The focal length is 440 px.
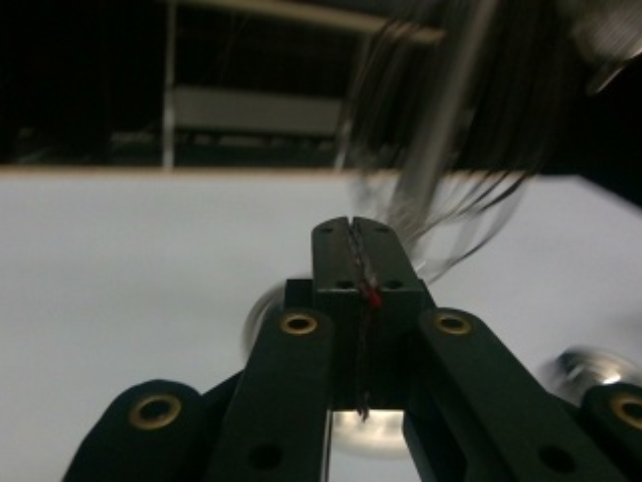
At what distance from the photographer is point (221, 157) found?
6.199ft

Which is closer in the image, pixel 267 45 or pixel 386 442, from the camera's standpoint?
pixel 386 442

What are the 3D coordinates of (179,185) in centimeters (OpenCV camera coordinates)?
(-13.8, -5.4, 42.0)

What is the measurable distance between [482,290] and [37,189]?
0.39 metres

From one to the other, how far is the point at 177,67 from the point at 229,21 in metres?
0.25

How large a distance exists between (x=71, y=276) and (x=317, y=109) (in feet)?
5.35

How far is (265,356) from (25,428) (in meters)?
0.19

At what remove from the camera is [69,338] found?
23.9 centimetres

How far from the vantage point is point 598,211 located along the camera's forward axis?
1.992 ft

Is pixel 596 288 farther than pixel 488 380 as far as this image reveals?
Yes

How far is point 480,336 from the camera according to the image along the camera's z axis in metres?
0.07

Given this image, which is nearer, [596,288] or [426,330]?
[426,330]

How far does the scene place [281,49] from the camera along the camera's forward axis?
166.0cm

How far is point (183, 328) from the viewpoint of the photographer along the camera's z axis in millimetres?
264

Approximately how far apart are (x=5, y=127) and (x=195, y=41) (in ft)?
2.59

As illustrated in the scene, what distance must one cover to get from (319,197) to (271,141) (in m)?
1.53

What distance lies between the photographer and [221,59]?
5.322ft

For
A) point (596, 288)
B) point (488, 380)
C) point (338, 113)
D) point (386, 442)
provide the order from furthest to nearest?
1. point (338, 113)
2. point (596, 288)
3. point (386, 442)
4. point (488, 380)

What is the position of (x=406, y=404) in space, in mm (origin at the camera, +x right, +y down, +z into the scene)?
(16, 32, 84)

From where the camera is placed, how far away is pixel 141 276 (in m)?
0.30

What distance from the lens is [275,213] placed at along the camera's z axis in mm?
413

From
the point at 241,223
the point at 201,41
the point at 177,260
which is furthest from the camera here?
the point at 201,41

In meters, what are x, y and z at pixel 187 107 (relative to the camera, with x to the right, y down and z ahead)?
(-0.498, -0.497, 1.607)
